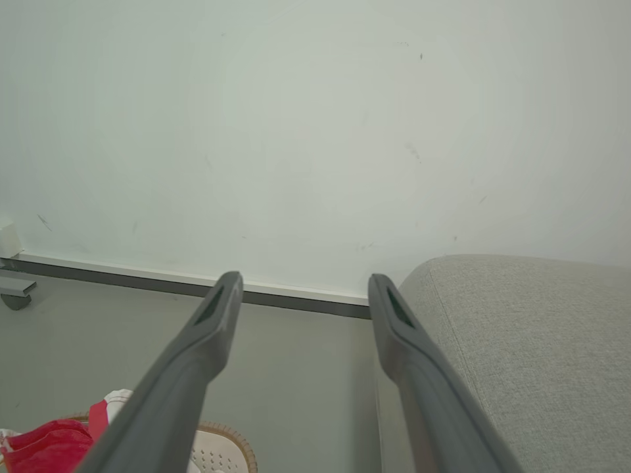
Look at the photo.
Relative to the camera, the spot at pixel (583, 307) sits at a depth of 331 mm.
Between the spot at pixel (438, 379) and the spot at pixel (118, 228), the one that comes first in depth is the spot at pixel (438, 379).
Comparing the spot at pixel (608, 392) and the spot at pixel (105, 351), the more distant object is the spot at pixel (105, 351).
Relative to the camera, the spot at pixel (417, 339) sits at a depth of 79 mm.
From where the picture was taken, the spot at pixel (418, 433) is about 66 mm away.
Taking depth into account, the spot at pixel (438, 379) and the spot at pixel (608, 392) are 280 mm apart.
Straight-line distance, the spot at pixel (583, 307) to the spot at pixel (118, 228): 913 mm.
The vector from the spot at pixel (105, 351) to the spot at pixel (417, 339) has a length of 799 mm.
